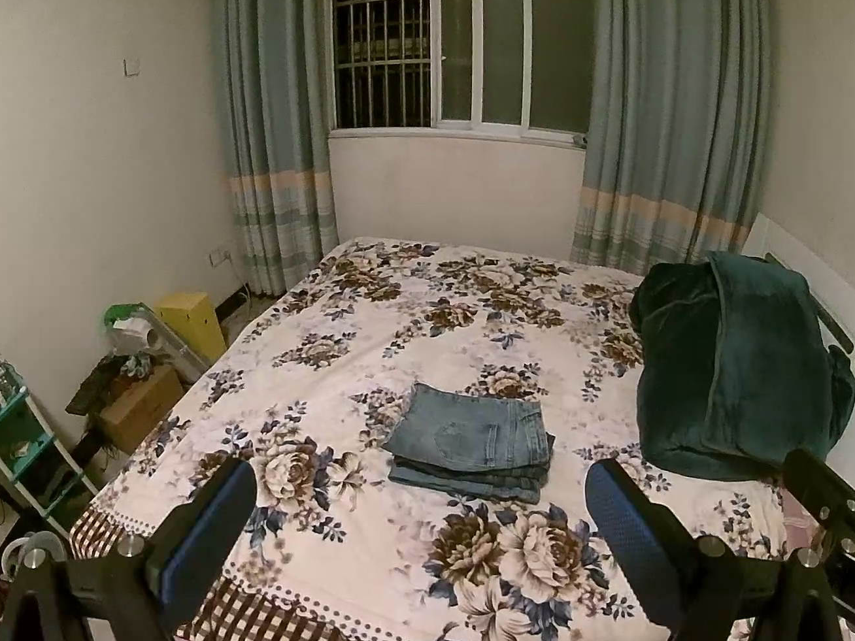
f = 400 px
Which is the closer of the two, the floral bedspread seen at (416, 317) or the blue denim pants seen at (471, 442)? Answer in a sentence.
Of the two, the floral bedspread seen at (416, 317) and the blue denim pants seen at (471, 442), the one nearest the camera is the blue denim pants.
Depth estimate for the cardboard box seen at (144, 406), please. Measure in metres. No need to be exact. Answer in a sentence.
The distance between the lens and the cardboard box seen at (144, 406) is 1.4 m.
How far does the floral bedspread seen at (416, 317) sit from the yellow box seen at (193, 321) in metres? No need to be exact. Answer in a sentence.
distance from the yellow box seen at (193, 321) to the floral bedspread seen at (416, 317) is roughly 1.2 m
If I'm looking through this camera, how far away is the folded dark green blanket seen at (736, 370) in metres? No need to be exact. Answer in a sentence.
The image puts the folded dark green blanket seen at (736, 370) at a depth of 0.8 m.
